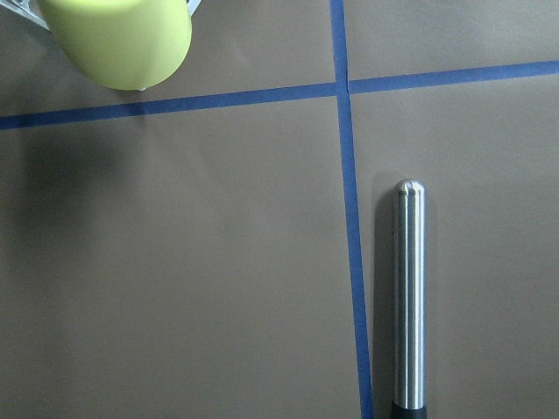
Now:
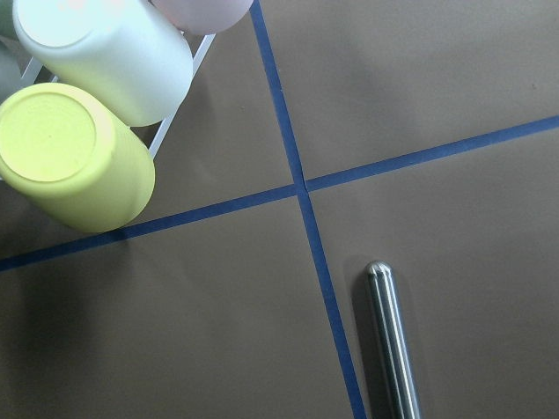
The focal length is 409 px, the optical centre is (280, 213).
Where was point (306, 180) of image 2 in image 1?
[350, 81]
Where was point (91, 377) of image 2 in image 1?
[90, 255]
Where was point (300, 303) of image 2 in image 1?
[320, 212]
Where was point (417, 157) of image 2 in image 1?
[475, 74]
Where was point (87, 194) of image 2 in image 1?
[125, 19]
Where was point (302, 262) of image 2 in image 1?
[329, 170]
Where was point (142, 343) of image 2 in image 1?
[147, 228]
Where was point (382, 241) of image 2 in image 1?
[418, 160]
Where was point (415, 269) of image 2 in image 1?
[446, 195]
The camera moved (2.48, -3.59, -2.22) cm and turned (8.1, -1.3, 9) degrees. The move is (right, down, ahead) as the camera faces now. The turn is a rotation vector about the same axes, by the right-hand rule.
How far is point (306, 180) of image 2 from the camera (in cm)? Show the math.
Match in image 1: (350, 81)
Lens distortion: small
Corrected for the turn = (350, 81) rotated by (-8.1, 1.3, -9) degrees = (340, 132)
Parallax in y = 132 - 180 = -48 px
Pixels from centre = 132 - 213 = -81 px
Depth = (focal length * move down - pixels from centre * move ahead) / parallax = (409 * (-3.59) - (-81) * (-2.22)) / (-48) = (-1468.31 - 179.82) / (-48) = -1648.13 / (-48) = 34.3 cm
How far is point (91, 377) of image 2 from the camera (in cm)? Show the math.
Match in image 1: (90, 255)
Lens distortion: small
Corrected for the turn = (90, 255) rotated by (-8.1, 1.3, -9) degrees = (109, 343)
Parallax in y = 343 - 377 = -34 px
Pixels from centre = 343 - 213 = 130 px
Depth = (focal length * move down - pixels from centre * move ahead) / parallax = (409 * (-3.59) - 130 * (-2.22)) / (-34) = (-1468.31 - (-288.6)) / (-34) = -1179.71 / (-34) = 34.7 cm
